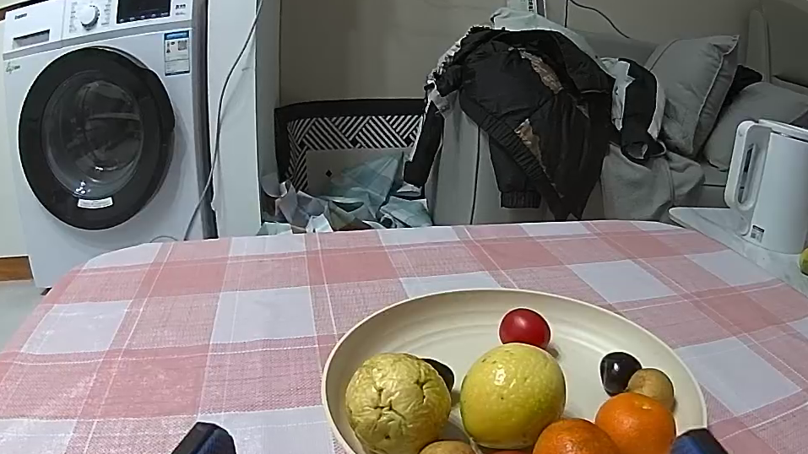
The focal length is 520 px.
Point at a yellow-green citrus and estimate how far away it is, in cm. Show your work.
Position in the image: (512, 394)
Edges: (458, 397), (566, 397)
Size in pixels = 566 - 458 = 108 px
Real size ≈ 4.8 cm
Distance from the camera = focal length * real size / size in pixels = 520 * 4.8 / 108 = 23.1 cm
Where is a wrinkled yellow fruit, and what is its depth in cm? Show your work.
Position in the image: (398, 405)
Edges: (344, 406), (452, 406)
Size in pixels = 452 - 344 = 108 px
Real size ≈ 4.7 cm
Distance from the camera = focal length * real size / size in pixels = 520 * 4.7 / 108 = 22.6 cm
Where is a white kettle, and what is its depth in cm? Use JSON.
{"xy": [772, 183], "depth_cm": 77.9}
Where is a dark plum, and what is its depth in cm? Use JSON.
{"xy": [620, 371], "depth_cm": 27.5}
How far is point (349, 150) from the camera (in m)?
1.782
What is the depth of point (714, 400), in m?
0.284
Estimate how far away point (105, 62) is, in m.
0.980
